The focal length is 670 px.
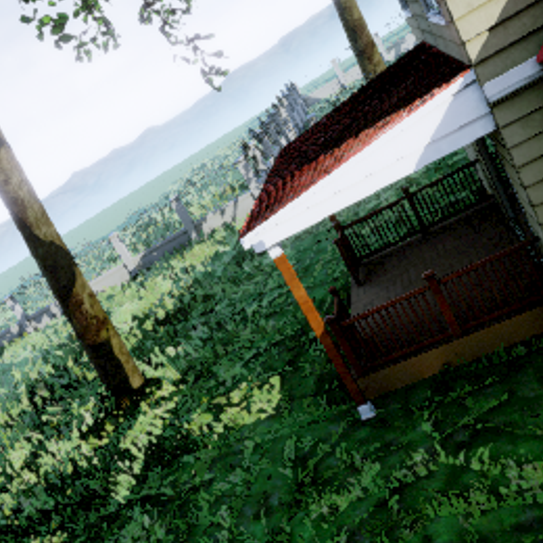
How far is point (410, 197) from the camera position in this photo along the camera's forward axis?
13.9 m

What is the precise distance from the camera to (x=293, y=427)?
1043cm

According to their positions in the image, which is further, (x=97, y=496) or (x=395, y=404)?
(x=97, y=496)

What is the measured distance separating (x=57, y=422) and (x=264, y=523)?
9692 mm

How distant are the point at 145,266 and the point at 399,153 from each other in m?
22.3

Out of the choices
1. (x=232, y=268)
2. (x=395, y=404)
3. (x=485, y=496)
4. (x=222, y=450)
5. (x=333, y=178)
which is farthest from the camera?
(x=232, y=268)

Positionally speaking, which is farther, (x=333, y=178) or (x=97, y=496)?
(x=97, y=496)

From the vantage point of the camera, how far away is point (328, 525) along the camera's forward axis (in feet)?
25.7

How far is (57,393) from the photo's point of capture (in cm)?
1856

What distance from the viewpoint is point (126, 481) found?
1120 cm

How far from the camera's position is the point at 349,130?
33.1 ft

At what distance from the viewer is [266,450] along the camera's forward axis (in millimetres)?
10018

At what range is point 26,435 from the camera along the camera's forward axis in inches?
648

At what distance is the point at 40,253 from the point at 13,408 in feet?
27.5

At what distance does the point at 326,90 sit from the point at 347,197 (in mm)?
47833

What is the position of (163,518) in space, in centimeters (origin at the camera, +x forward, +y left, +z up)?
(965, 165, -380)

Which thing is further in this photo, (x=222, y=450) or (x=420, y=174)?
(x=420, y=174)

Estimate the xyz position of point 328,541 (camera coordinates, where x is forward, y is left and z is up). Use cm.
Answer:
(740, -63, -310)

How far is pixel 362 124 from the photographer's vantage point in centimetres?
984

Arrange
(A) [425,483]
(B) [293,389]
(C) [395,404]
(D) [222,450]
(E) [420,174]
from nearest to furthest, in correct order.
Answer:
(A) [425,483] < (C) [395,404] < (D) [222,450] < (B) [293,389] < (E) [420,174]

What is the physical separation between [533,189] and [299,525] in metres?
4.80

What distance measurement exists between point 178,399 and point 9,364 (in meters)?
14.6

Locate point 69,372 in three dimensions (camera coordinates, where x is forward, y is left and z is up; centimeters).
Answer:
(1910, 606, -307)
